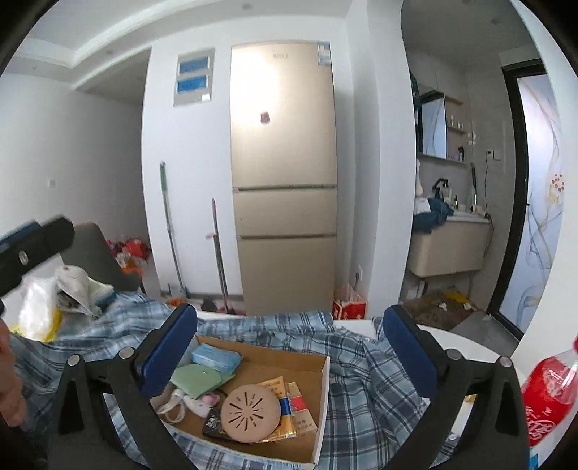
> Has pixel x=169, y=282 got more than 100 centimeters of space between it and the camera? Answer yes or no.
yes
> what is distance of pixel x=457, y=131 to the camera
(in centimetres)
134.6 centimeters
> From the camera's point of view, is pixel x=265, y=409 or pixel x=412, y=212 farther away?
pixel x=412, y=212
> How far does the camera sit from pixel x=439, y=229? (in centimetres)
115.2 centimeters
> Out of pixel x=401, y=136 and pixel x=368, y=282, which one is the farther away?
pixel x=368, y=282
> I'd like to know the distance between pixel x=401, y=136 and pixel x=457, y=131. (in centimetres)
97.5 centimeters
